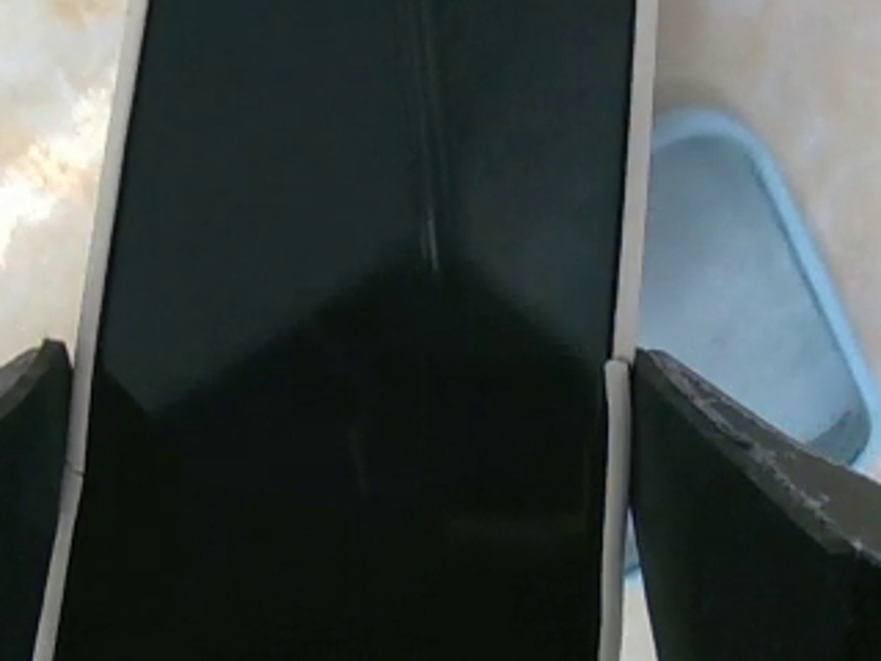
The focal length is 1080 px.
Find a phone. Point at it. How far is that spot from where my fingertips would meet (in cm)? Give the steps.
Where the fingertips would meet: at (352, 376), depth ≈ 14.9 cm
Phone: at (334, 626), depth ≈ 14.0 cm
Ahead = object depth − fingertip depth = 14.0 − 14.9 = -0.9 cm
Right of the fingertips ≈ -0.2 cm
Down from the fingertips ≈ 3.1 cm
Distance = √(ahead² + right² + down²) = √((-0.9)² + (-0.2)² + 3.1²) = 3.2 cm
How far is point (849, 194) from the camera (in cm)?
18.7
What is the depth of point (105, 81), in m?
0.185
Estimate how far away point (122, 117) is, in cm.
14.6
